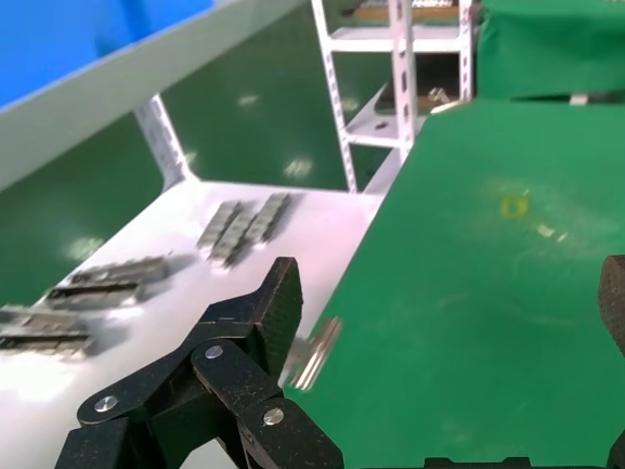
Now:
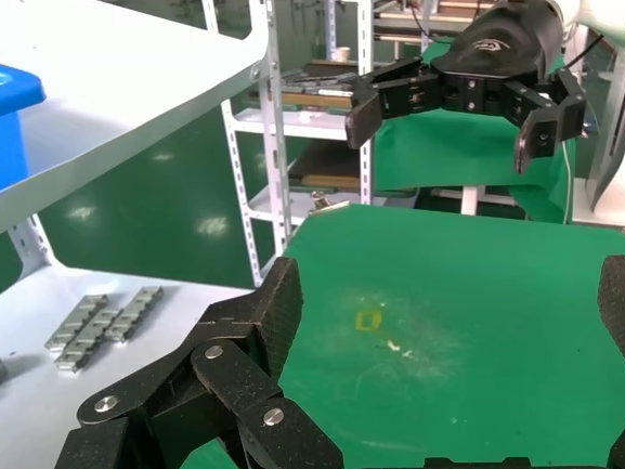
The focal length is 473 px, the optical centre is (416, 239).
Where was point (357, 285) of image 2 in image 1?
[496, 174]
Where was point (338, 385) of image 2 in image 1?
[494, 266]
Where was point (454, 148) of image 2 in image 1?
[564, 50]
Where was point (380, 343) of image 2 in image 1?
[531, 229]
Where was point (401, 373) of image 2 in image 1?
[558, 256]
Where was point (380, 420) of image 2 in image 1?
[545, 300]
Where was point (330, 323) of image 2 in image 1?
[474, 210]
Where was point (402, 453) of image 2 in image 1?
[574, 330]
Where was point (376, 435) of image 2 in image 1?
[543, 313]
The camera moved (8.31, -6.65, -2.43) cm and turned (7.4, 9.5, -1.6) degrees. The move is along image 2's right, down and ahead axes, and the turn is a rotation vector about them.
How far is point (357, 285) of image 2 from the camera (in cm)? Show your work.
In image 1: (496, 174)
Lens distortion: small
With the camera's turn undone = (496, 174) rotated by (-7.4, -9.5, 1.6) degrees = (417, 237)
Parallax in x = 417 - 357 = 60 px
Pixels from centre = 417 - 416 = 1 px
Depth = (focal length * move right - pixels from centre * move ahead) / parallax = (473 * 8.31 - 1 * (-2.43)) / 60 = (3930.63 - (-2.43)) / 60 = 3933.06 / 60 = 65.6 cm
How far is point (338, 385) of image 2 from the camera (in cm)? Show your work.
In image 1: (494, 266)
Lens distortion: small
With the camera's turn undone = (494, 266) rotated by (-7.4, -9.5, 1.6) degrees = (414, 329)
Parallax in x = 414 - 338 = 76 px
Pixels from centre = 414 - 416 = -2 px
Depth = (focal length * move right - pixels from centre * move ahead) / parallax = (473 * 8.31 - (-2) * (-2.43)) / 76 = (3930.63 - 4.86) / 76 = 3925.77 / 76 = 51.7 cm
